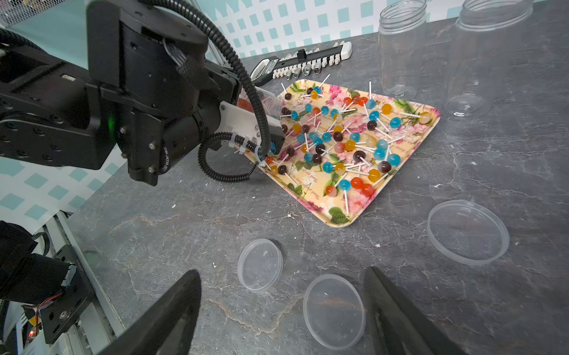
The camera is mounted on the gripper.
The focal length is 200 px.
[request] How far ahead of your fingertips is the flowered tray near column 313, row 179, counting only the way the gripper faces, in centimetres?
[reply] 19.2cm
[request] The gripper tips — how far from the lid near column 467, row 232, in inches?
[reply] 7.6in
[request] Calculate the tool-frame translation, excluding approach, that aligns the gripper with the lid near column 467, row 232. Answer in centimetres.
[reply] 17.2cm right, 4.1cm down
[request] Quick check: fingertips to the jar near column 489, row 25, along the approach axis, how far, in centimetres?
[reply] 17.5cm
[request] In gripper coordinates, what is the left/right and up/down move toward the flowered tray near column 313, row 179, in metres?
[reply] 0.046m right, 0.050m down
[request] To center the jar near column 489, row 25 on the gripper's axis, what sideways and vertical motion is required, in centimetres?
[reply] 20.5cm right, 12.1cm up
